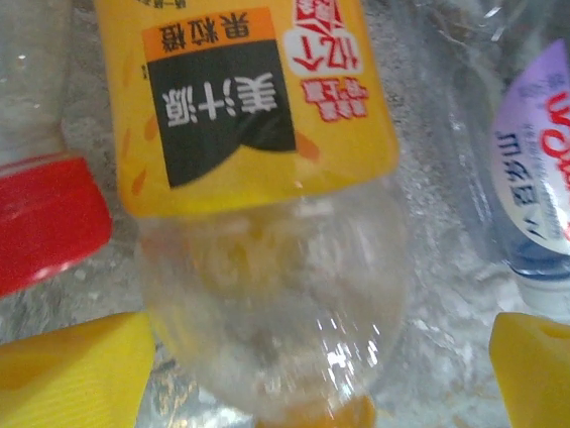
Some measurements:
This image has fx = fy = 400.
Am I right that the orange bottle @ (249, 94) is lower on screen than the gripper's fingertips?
No

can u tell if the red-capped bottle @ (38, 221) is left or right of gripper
Left

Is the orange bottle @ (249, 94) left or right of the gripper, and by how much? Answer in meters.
Left 0.012 m

